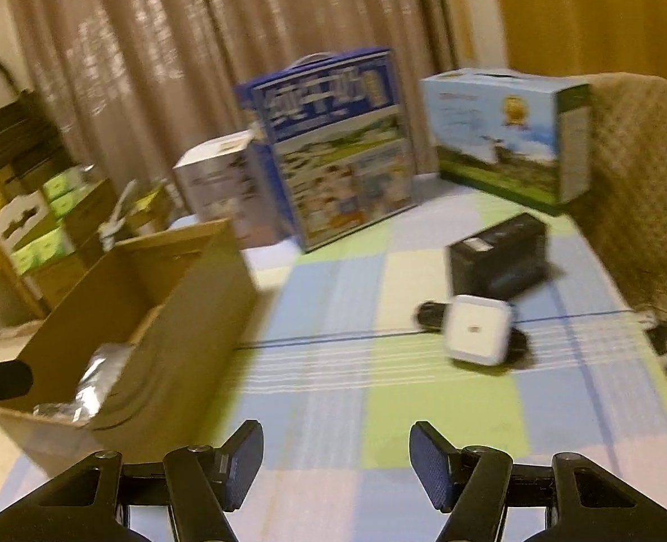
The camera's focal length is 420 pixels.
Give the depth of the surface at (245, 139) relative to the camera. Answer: Roughly 65.5 centimetres.
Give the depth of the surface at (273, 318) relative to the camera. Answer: Roughly 55.5 centimetres.
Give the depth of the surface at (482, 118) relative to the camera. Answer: Roughly 62.9 centimetres.
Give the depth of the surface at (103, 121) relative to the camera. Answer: Roughly 171.3 centimetres.
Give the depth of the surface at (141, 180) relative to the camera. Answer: Roughly 185.7 centimetres.
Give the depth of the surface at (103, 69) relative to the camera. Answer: Roughly 155.0 centimetres.
